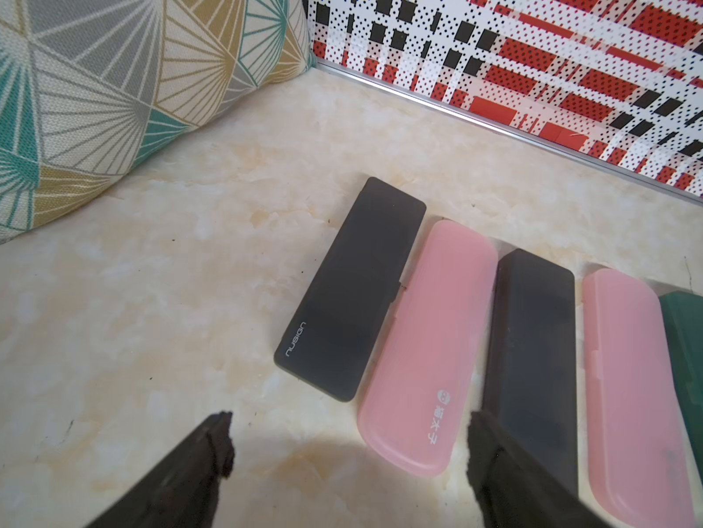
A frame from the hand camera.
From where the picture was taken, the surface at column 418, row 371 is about 24.3 centimetres away.
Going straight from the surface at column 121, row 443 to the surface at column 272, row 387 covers 10.4 centimetres.
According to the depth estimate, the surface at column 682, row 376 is 28.9 centimetres from the camera.
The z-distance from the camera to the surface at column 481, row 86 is 42.9 centimetres.
